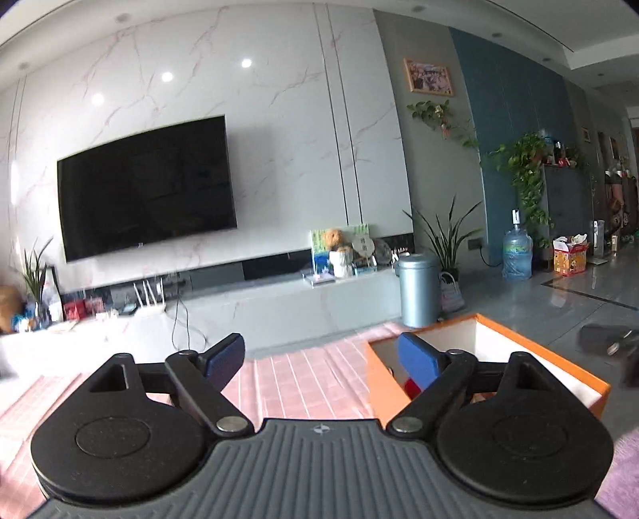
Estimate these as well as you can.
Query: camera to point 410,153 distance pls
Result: approx. 190 centimeters
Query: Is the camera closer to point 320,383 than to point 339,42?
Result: yes
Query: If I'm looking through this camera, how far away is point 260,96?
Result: approx. 161 centimeters
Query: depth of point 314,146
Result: approx. 174 centimeters
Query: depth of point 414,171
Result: approx. 192 centimeters
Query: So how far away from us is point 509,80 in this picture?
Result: approx. 199 centimeters
